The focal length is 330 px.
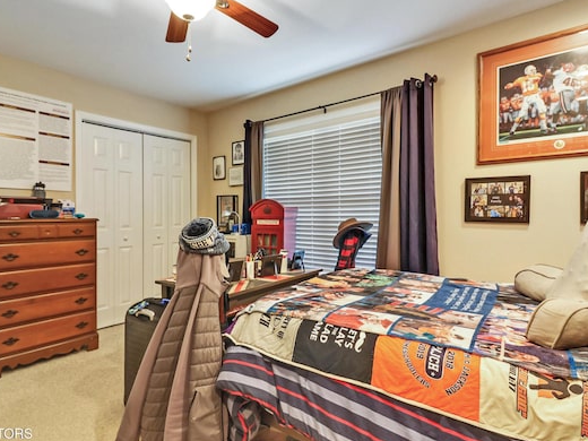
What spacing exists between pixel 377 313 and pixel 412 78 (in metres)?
2.17

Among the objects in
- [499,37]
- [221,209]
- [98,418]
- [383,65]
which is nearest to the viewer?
[98,418]

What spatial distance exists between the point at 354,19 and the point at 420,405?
2.44 metres

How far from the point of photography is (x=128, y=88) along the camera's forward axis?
365 cm

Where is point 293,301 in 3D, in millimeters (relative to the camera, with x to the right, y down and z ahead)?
(-4, 410, 1673)

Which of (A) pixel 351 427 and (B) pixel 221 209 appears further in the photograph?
(B) pixel 221 209

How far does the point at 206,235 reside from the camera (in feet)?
4.98

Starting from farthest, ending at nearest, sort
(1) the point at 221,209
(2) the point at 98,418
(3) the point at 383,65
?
1. (1) the point at 221,209
2. (3) the point at 383,65
3. (2) the point at 98,418

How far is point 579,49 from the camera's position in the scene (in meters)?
2.14

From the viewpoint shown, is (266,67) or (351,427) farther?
(266,67)

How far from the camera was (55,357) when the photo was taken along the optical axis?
9.22 feet

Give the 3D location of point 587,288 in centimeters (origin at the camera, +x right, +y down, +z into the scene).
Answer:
(110, 26, 124)

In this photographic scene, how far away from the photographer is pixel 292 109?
3645mm

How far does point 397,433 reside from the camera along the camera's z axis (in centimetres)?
113

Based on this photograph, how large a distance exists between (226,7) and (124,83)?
2.32m

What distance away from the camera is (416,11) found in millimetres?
2283

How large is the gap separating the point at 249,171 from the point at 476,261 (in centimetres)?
252

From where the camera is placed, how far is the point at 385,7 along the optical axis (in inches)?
87.8

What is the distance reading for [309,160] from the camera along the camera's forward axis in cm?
357

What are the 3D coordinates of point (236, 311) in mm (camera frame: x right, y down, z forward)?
(-321, 509, 1847)

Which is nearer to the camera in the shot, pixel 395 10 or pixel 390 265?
pixel 395 10

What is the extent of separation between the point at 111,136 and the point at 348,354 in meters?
3.59

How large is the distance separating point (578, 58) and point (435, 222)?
140 centimetres
